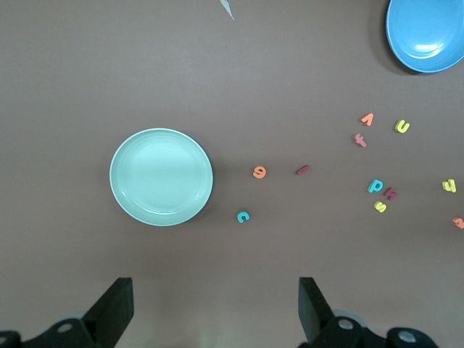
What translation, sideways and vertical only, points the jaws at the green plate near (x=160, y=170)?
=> left: 5.5 inches; up: 1.6 inches
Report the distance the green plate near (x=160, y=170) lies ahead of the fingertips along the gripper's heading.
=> 16.1 inches
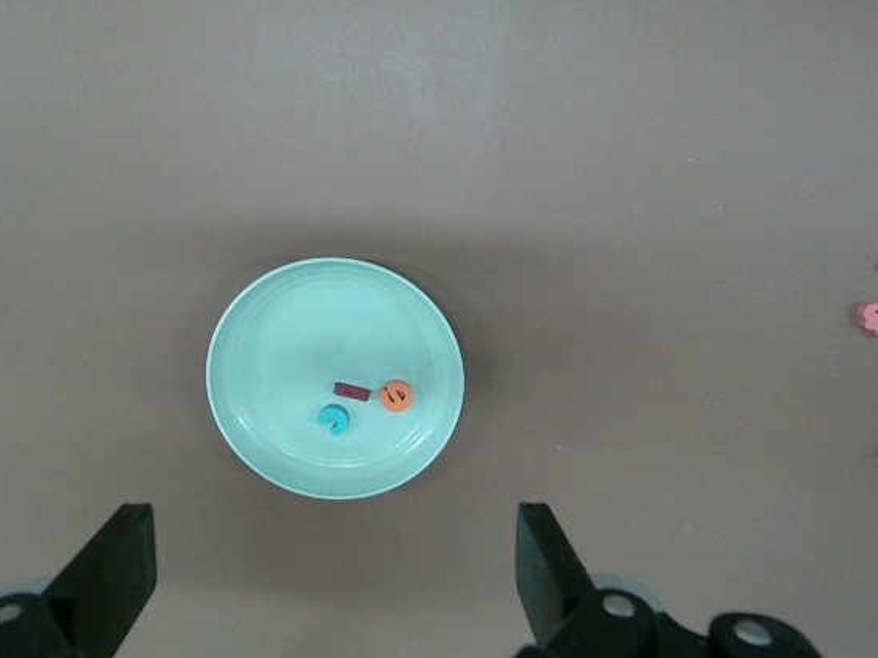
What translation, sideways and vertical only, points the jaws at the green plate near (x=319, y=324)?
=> left: 1.4 inches; up: 0.1 inches
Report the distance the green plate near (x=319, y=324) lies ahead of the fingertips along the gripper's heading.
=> 12.6 inches
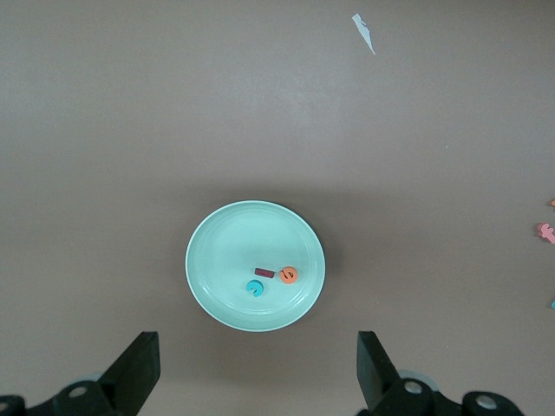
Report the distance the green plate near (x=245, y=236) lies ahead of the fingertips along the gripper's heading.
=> 12.8 inches
